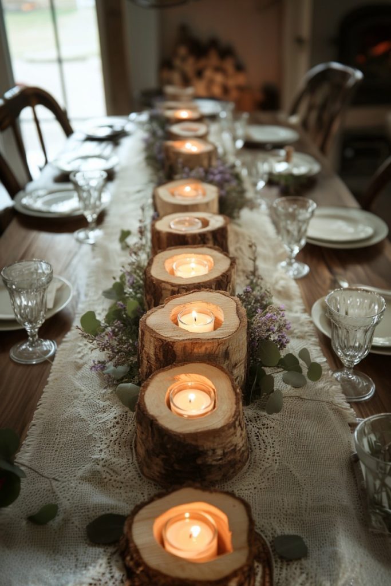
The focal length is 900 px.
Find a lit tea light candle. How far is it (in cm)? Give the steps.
Position in the image: (191, 536)
Endpoints: (163, 528), (217, 543)
Size in the image = √((217 − 163)² + (543 − 528)²) = 56 px
Real size ≈ 5.0 cm
Depth = focal length × real size / size in the image = 900 × 5.0 / 56 = 80.4 cm
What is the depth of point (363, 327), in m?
0.991
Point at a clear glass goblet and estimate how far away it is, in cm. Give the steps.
Position in the image: (353, 335)
Endpoints: (353, 287), (353, 399)
Size in the image = 399 − 287 = 112 px
Real size ≈ 13.0 cm
Depth = focal length × real size / size in the image = 900 × 13.0 / 112 = 104.5 cm
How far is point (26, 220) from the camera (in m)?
1.488
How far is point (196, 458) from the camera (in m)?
0.869
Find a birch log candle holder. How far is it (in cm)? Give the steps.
Position in the image: (190, 425)
Endpoints: (190, 480), (191, 362)
Size in the image = √((191 − 190)² + (480 − 362)²) = 118 px
Real size ≈ 11.7 cm
Depth = focal length × real size / size in the image = 900 × 11.7 / 118 = 89.2 cm
